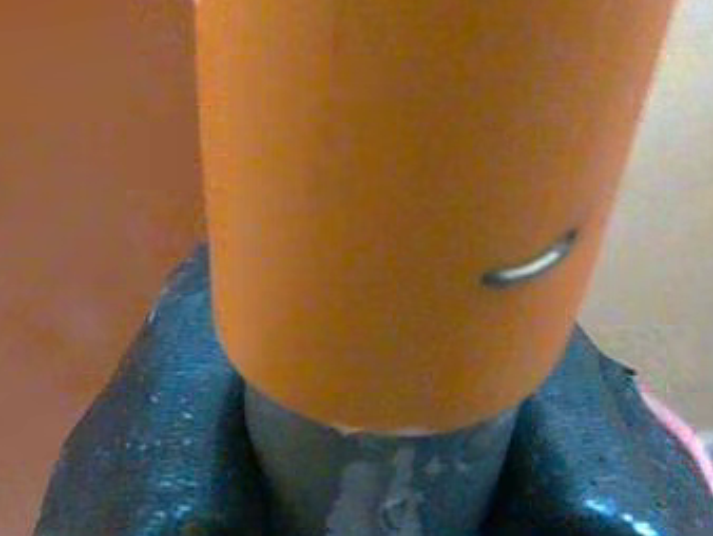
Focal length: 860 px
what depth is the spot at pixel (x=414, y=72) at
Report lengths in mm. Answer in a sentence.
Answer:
The estimated depth of the spot at pixel (x=414, y=72) from the camera is 52 millimeters.
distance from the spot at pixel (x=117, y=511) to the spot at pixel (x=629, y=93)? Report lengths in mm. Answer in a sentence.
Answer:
Taking depth into account, the spot at pixel (x=117, y=511) and the spot at pixel (x=629, y=93) are 45 millimeters apart.
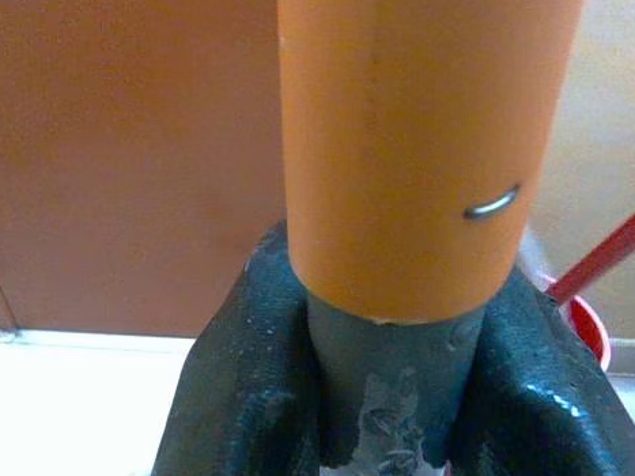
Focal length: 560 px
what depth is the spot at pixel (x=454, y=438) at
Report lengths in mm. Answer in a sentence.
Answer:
The estimated depth of the spot at pixel (x=454, y=438) from the camera is 74 millimeters.
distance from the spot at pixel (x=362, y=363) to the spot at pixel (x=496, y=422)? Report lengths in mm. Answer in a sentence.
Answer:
Taking depth into account, the spot at pixel (x=362, y=363) and the spot at pixel (x=496, y=422) are 17 millimeters apart.
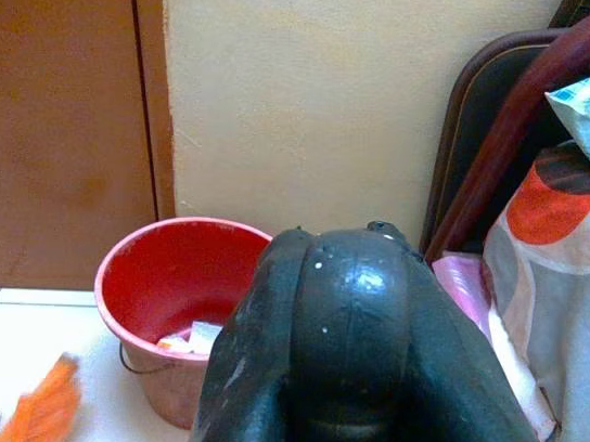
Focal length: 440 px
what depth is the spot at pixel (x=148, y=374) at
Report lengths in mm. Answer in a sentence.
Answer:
The estimated depth of the spot at pixel (x=148, y=374) from the camera is 658 millimeters.
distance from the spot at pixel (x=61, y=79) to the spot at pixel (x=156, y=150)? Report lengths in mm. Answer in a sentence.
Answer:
Taking depth into account, the spot at pixel (x=61, y=79) and the spot at pixel (x=156, y=150) are 164 millimeters apart.
